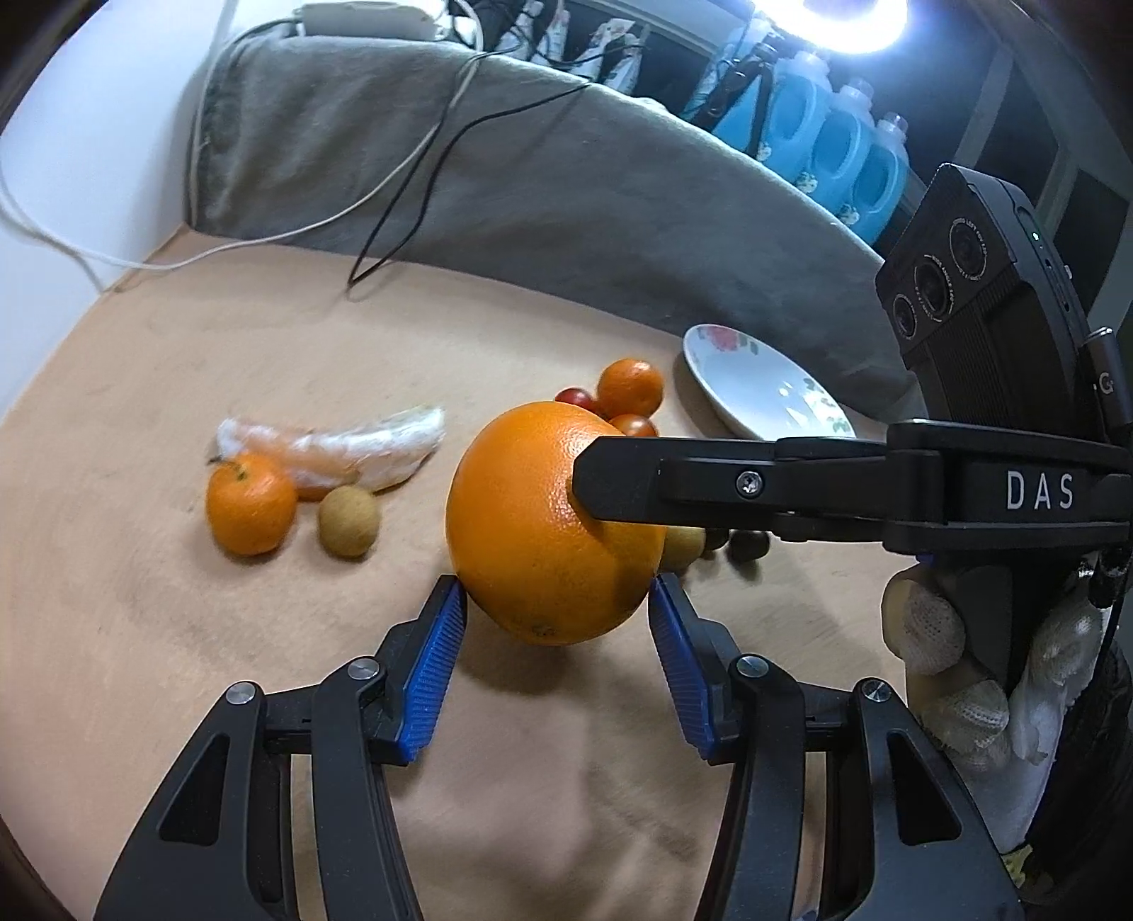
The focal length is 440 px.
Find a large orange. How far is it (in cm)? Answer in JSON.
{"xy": [552, 574], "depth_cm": 10.0}
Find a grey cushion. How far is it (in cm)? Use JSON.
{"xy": [595, 200], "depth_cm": 29.8}
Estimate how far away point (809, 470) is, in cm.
7.0
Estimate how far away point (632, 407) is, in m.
0.252
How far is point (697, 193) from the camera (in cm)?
29.2
